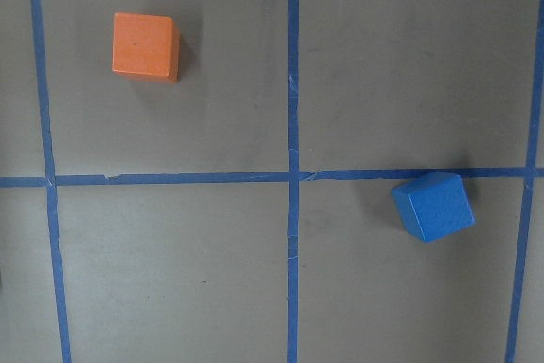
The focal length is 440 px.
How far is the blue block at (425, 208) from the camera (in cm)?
40.2
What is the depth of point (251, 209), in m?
0.447
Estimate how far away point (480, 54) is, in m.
0.418
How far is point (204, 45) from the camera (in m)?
0.418
